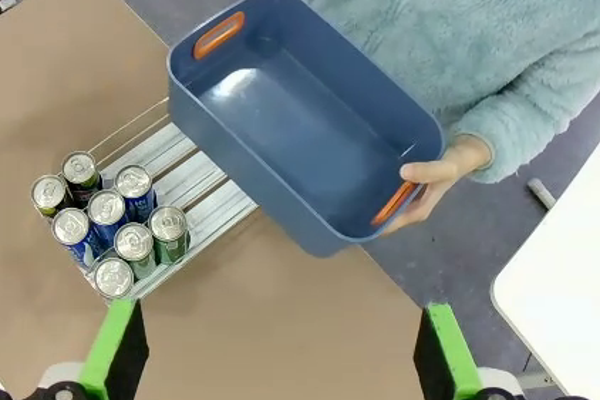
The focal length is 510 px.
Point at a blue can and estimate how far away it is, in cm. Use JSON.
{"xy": [132, 181], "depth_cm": 68.7}
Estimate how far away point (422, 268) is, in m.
1.814
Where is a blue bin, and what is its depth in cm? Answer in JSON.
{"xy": [283, 103], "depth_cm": 68.9}
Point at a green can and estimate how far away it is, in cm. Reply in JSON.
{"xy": [169, 231], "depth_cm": 66.7}
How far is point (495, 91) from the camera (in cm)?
71.2
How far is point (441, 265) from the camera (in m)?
1.827
